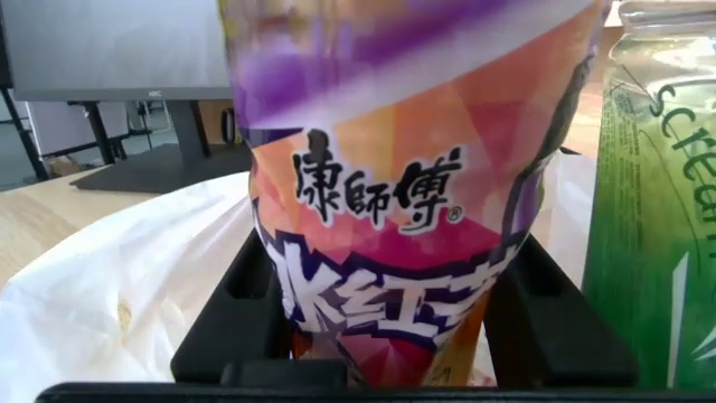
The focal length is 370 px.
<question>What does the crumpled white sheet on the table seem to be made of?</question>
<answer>Thin white plastic</answer>
<question>Guess how far the bag at [123, 302] is from the lens.</question>
<answer>Roughly 15.4 centimeters.</answer>
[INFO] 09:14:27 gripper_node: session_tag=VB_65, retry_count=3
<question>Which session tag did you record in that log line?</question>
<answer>VB_65</answer>
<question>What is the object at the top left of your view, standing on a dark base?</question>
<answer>It is a computer monitor.</answer>
<question>What's the camera's distance to the green label at [661, 202]?</question>
<answer>Its depth is about 7.4 centimeters.</answer>
<question>What is the depth value of the tea bottle at [414, 224]?</question>
<answer>6.4 centimeters or so.</answer>
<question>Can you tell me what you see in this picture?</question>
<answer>A bottle with a colorful label and Chinese writing is close to the camera between black gripper parts, with a green-labeled container beside it and white wrapping and a monitor on a table behind.</answer>
<question>Report the depth value at the point at [540, 286].</question>
<answer>About 8.7 centimeters from the camera.</answer>
